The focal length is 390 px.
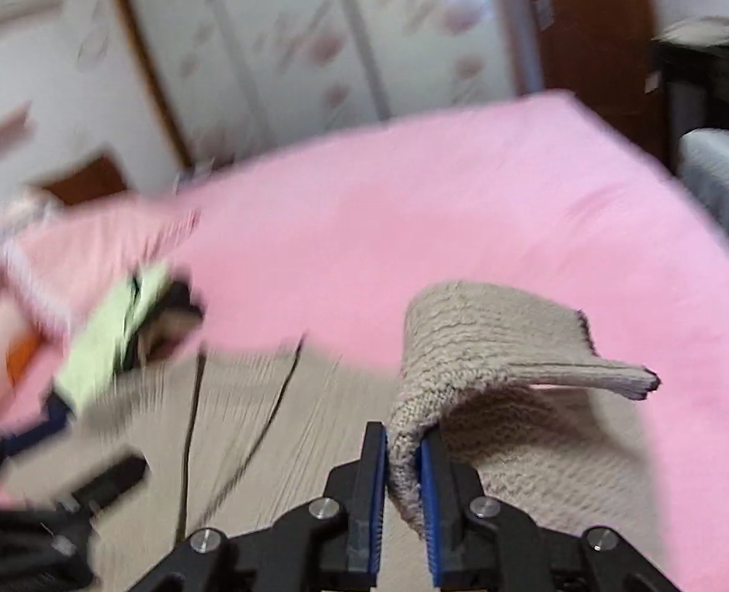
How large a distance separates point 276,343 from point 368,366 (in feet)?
0.47

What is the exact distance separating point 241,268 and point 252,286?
96 mm

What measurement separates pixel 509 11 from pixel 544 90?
2.782ft

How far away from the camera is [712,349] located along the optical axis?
0.24m

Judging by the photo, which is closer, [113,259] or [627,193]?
[627,193]

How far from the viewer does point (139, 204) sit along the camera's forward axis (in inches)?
45.03

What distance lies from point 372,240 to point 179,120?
2.29 metres

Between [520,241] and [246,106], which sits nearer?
[520,241]

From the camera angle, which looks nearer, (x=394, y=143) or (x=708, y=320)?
(x=708, y=320)

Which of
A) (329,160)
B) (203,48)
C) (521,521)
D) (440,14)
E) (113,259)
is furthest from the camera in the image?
(203,48)

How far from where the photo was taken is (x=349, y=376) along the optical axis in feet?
1.18

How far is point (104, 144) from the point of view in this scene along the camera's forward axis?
170.8 cm

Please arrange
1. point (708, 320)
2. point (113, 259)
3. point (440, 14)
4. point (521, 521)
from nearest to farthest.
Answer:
point (521, 521), point (708, 320), point (113, 259), point (440, 14)

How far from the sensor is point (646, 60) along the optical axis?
1.71 m

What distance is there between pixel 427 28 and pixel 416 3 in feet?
0.48

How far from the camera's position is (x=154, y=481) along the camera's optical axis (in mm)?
334

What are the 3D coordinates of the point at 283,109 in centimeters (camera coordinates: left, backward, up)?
(48.1, -200.4, 107.5)

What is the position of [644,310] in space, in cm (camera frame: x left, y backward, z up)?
(-26.7, -29.9, -0.8)

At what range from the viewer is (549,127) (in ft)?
2.65

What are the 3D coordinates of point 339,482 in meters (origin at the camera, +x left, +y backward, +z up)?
(0.007, -0.091, -0.048)

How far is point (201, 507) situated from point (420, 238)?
43.7 centimetres

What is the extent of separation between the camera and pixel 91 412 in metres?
0.41

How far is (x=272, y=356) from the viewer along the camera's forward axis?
427 millimetres
